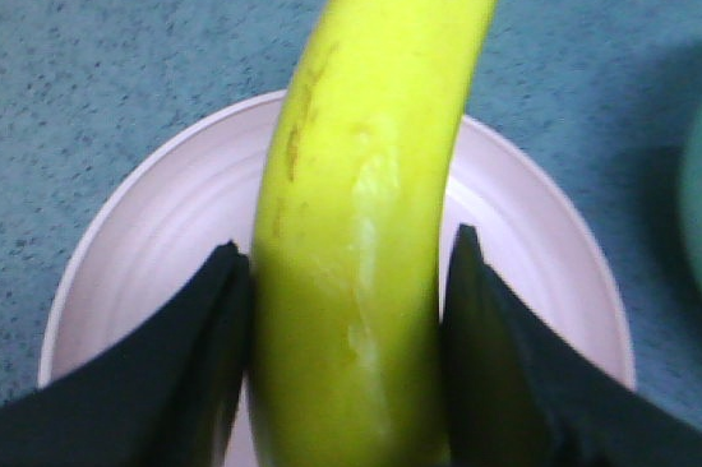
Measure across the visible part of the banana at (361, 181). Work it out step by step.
Physical size ≈ 3.5 cm
Edges: (264, 170), (443, 192)
Size in pixels = √((443 - 264)² + (192 - 170)²) = 180 px
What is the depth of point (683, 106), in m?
0.32
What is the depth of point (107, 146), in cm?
24.8
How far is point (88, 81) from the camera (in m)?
0.26
